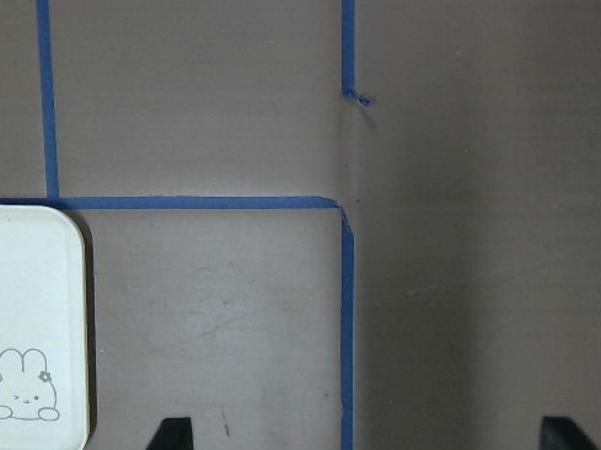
Prompt: Q: distance between point (505, 320) and point (521, 154) (millimetres)?
Response: Approx. 136 millimetres

Prompt: Checking: how far is point (134, 54) from my camera right now (millimetres)?
Response: Approx. 457 millimetres

Prompt: what is distance of point (521, 154) to the camera
I need it in millimetres.
Response: Approx. 445 millimetres

Prompt: What's the distance from my viewpoint to point (348, 395) (millimetres)?
Response: Approx. 479 millimetres

Prompt: Let me know the depth of point (519, 110). I need it in millimetres.
Response: Approx. 441 millimetres

Prompt: How far is point (436, 218) from point (519, 110) (millimetres)?
Response: Approx. 106 millimetres

